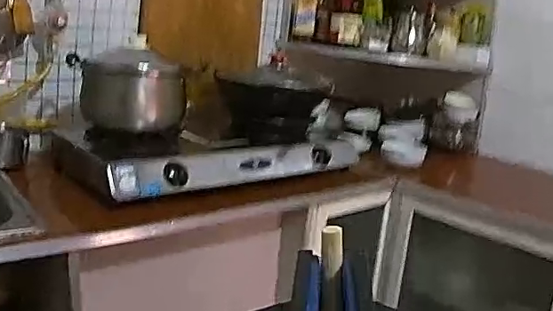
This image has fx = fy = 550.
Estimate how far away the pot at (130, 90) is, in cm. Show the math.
Real span ≈ 18.9 cm
Edge pixels: (120, 47), (141, 133)
Span in pixels = √((141 − 120)² + (133 − 47)²) = 89 px
Depth = focal length × real span ÷ span in pixels = 550 × 18.9 ÷ 89 = 116.8 cm
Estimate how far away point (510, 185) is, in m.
1.55
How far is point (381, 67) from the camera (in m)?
2.09
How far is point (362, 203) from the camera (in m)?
1.42
